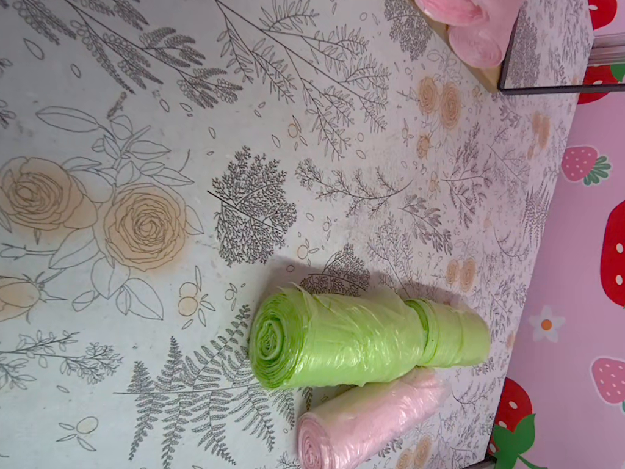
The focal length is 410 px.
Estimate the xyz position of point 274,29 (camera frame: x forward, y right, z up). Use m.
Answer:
(0.249, -0.018, 0.106)

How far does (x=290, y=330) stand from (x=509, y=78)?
1.293 ft

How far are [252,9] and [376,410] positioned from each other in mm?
258

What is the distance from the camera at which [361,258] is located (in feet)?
1.066

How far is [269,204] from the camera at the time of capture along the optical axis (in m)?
0.261

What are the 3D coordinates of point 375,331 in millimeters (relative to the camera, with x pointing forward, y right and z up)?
(273, 43, -62)

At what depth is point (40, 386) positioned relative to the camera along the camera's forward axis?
19.7 centimetres

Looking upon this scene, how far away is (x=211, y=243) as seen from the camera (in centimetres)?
24.0

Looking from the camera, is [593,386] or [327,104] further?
[593,386]

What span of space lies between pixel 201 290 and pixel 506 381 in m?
0.595

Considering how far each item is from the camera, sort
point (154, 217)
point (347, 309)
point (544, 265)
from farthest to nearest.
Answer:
point (544, 265) → point (347, 309) → point (154, 217)

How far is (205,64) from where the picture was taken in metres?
0.226

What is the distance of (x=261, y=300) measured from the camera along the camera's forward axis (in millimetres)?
268

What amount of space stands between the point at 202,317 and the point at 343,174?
0.131 meters

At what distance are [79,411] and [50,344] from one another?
0.112 ft

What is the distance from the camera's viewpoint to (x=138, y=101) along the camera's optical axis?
20.9 cm

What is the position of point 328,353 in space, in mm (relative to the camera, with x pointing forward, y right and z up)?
(244, 11, -67)

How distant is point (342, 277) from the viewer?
12.35 inches

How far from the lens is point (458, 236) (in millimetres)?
427

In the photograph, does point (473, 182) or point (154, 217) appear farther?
point (473, 182)

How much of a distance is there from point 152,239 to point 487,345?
0.333 m

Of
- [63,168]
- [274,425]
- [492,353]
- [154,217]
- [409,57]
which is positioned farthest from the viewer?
[492,353]

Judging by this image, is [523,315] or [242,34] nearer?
[242,34]
